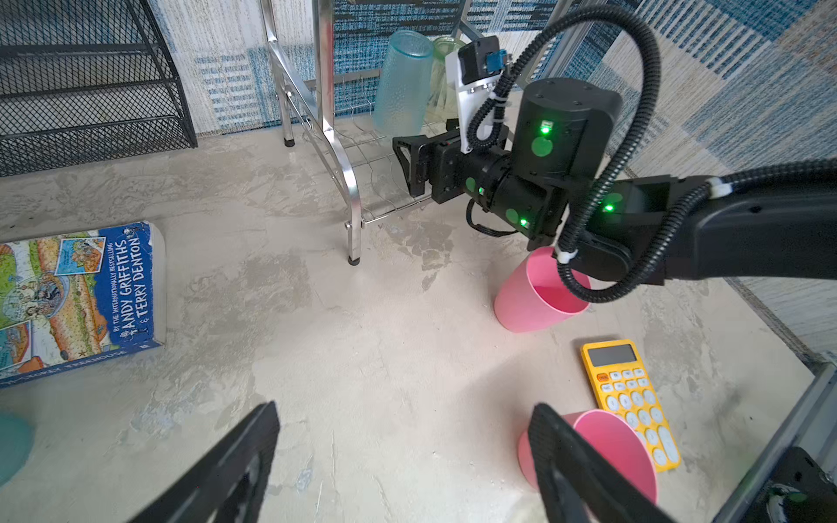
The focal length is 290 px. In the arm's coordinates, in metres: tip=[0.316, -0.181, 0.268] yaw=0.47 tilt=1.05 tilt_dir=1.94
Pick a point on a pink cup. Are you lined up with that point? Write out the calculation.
Pink cup: at (536, 302)
Spot straight below the gripper: (354, 446)
Gap right in the picture ~ 0.180 m
Gap up in the picture ~ 0.121 m
Picture right, in the arm's axes = (cos(yaw), sin(yaw)) = (cos(0.47), sin(0.47)) = (0.892, 0.453)
Picture up, in the arm's axes = (-sin(yaw), cos(yaw)) = (-0.453, 0.892)
Move = gap right * picture right + gap up * picture up = 0.180 * (0.892, 0.453) + 0.121 * (-0.453, 0.892) = (0.106, 0.189) m
Target = tip + move = (0.316, -0.181) + (0.106, 0.189) = (0.422, 0.008) m
Distance to move = sqrt(0.106**2 + 0.189**2) = 0.217 m
Lined up (within 0.02 m)? 0.217 >= 0.02, so no
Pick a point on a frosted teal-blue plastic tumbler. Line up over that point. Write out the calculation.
Frosted teal-blue plastic tumbler: at (402, 95)
Spot straight below the gripper: (354, 446)
Gap right in the picture ~ 0.029 m
Gap up in the picture ~ 0.389 m
Picture right, in the arm's axes = (cos(yaw), sin(yaw)) = (cos(0.47), sin(0.47)) = (0.892, 0.453)
Picture up, in the arm's axes = (-sin(yaw), cos(yaw)) = (-0.453, 0.892)
Move = gap right * picture right + gap up * picture up = 0.029 * (0.892, 0.453) + 0.389 * (-0.453, 0.892) = (-0.150, 0.360) m
Target = tip + move = (0.316, -0.181) + (-0.150, 0.360) = (0.166, 0.179) m
Distance to move = sqrt((-0.150)**2 + 0.360**2) = 0.390 m
Lined up before the move (within 0.02 m)? 0.390 >= 0.02, so no
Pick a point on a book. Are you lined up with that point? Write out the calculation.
Book: at (83, 284)
Spot straight below the gripper: (354, 446)
Gap right in the picture ~ -0.289 m
Gap up in the picture ~ 0.132 m
Picture right, in the arm's axes = (cos(yaw), sin(yaw)) = (cos(0.47), sin(0.47)) = (0.892, 0.453)
Picture up, in the arm's axes = (-sin(yaw), cos(yaw)) = (-0.453, 0.892)
Move = gap right * picture right + gap up * picture up = -0.289 * (0.892, 0.453) + 0.132 * (-0.453, 0.892) = (-0.318, -0.013) m
Target = tip + move = (0.316, -0.181) + (-0.318, -0.013) = (-0.002, -0.194) m
Distance to move = sqrt((-0.318)**2 + (-0.013)**2) = 0.318 m
Lined up (within 0.02 m)? 0.318 >= 0.02, so no
